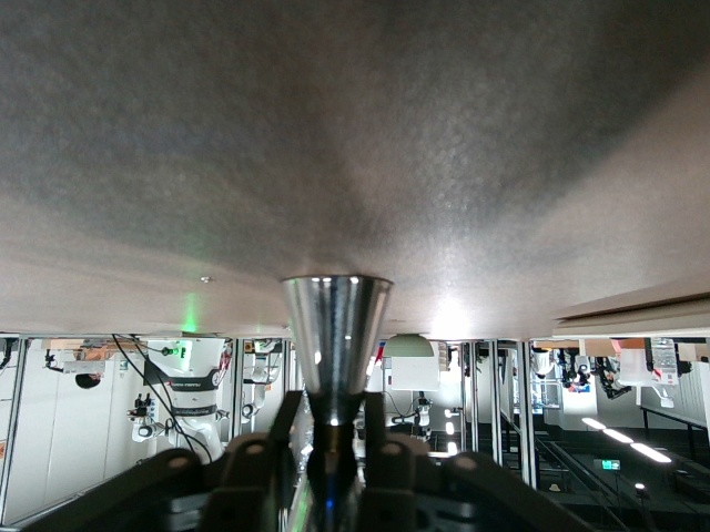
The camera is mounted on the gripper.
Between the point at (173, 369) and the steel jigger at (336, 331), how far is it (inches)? 44.0 in
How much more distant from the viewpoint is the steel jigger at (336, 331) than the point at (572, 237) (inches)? 1.8 in
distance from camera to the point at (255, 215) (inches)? 3.0 in
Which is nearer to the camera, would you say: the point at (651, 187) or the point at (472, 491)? The point at (651, 187)
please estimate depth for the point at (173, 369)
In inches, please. 44.0 in
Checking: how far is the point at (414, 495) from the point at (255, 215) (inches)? 2.7 in
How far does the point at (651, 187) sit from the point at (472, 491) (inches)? 3.0 in
